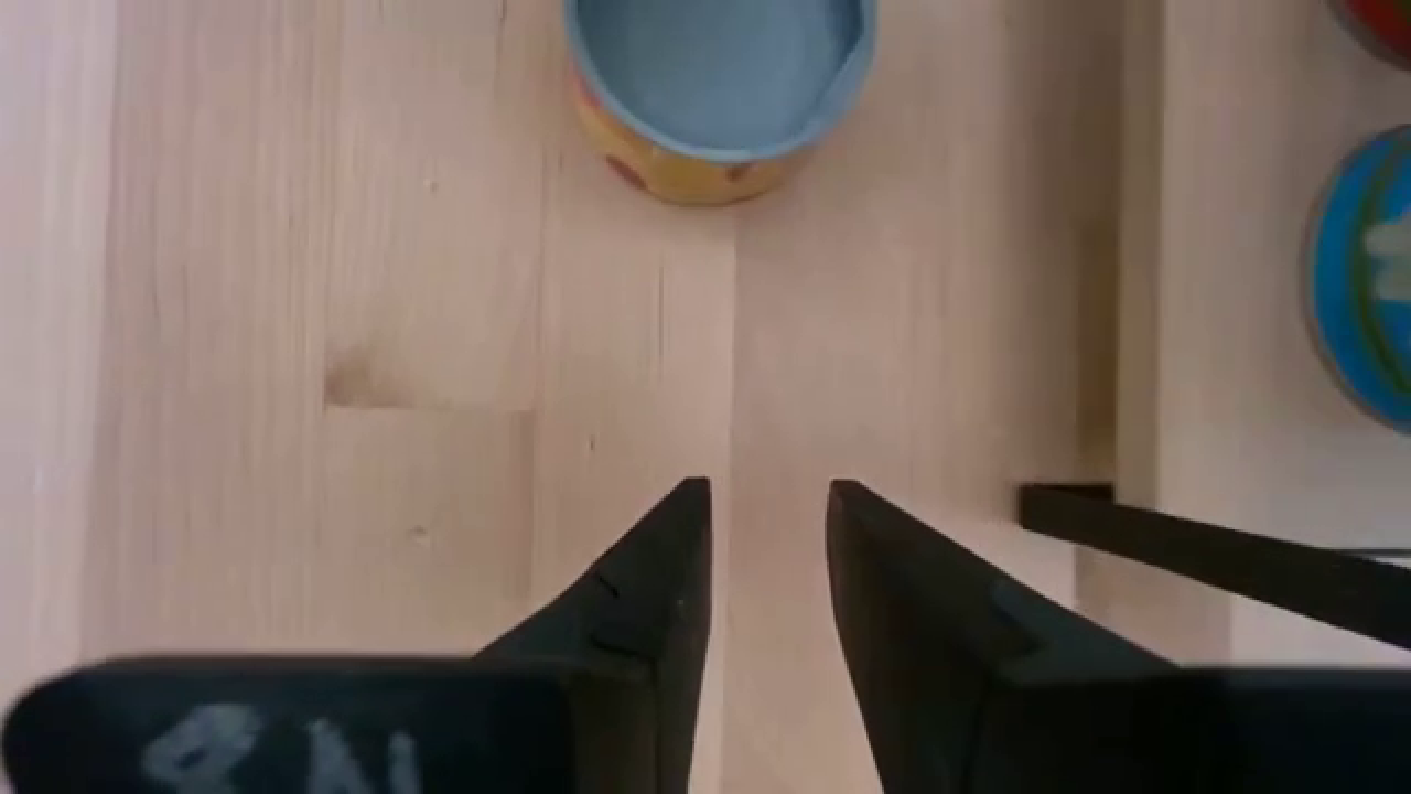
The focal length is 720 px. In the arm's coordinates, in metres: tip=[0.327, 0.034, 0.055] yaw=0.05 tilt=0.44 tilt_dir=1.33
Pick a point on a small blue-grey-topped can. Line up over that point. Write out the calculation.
Small blue-grey-topped can: pixel (1359, 245)
Where the gripper would land: (711, 490)
Offset right in the image ≈ 0.119 m
Offset up in the image ≈ 0.049 m
Image right, in the arm's axes = (cos(yaw), sin(yaw)) = (cos(0.05), sin(0.05)) = (0.999, 0.050)
Image up, in the arm's axes = (-sin(yaw), cos(yaw)) = (-0.050, 0.999)
Move = offset right × image right + offset up × image up = 0.119 × (0.999, 0.050) + 0.049 × (-0.050, 0.999) = (0.116, 0.055) m
New position = tip + move = (0.327, 0.034) + (0.116, 0.055) = (0.443, 0.089) m
Length of the move = √(0.116² + 0.055²) = 0.128 m
Already lined up (within 0.02 m)? 0.128 ≥ 0.02, so no
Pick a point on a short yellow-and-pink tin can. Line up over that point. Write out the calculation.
Short yellow-and-pink tin can: pixel (717, 84)
Where the gripper would land: (711, 490)
Offset right in the image ≈ -0.003 m
Offset up in the image ≈ 0.087 m
Image right, in the arm's axes = (cos(yaw), sin(yaw)) = (cos(0.05), sin(0.05)) = (0.999, 0.050)
Image up, in the arm's axes = (-sin(yaw), cos(yaw)) = (-0.050, 0.999)
Move = offset right × image right + offset up × image up = -0.003 × (0.999, 0.050) + 0.087 × (-0.050, 0.999) = (-0.007, 0.087) m
New position = tip + move = (0.327, 0.034) + (-0.007, 0.087) = (0.320, 0.121) m
Length of the move = √((-0.007)² + 0.087²) = 0.087 m
Already lined up (within 0.02 m)? 0.087 ≥ 0.02, so no
